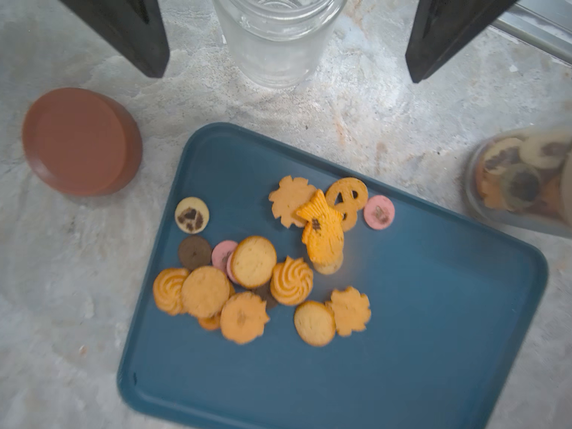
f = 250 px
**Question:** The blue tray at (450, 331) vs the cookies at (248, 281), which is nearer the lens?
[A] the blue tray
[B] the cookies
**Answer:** B

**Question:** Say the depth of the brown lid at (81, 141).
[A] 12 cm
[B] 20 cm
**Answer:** B

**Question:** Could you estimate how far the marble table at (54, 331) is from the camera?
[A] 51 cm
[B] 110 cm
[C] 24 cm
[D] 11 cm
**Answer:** C

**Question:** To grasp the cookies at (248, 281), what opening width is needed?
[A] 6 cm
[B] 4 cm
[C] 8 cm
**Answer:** B

